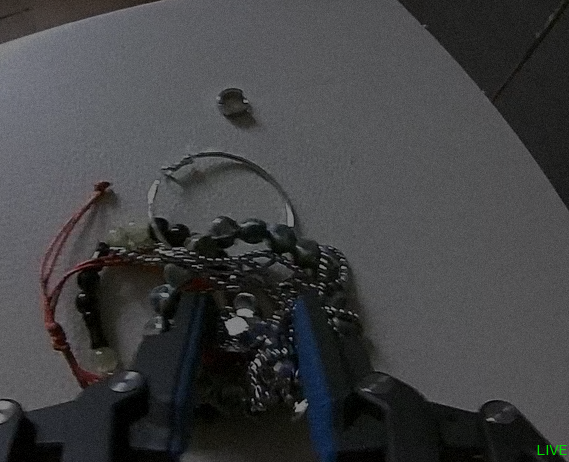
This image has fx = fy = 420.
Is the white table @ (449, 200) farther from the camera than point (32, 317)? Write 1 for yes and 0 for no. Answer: 1
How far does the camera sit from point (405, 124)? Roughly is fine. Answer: 184 mm
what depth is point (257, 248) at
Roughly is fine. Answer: 139 mm
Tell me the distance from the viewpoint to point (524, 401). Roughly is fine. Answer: 139 mm
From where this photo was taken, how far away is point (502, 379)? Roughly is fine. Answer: 142 mm
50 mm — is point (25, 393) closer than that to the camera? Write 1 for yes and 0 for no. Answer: 0
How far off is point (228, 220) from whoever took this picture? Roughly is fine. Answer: 132 mm
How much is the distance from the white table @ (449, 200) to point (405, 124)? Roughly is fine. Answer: 41 mm
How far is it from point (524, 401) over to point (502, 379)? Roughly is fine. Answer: 16 mm
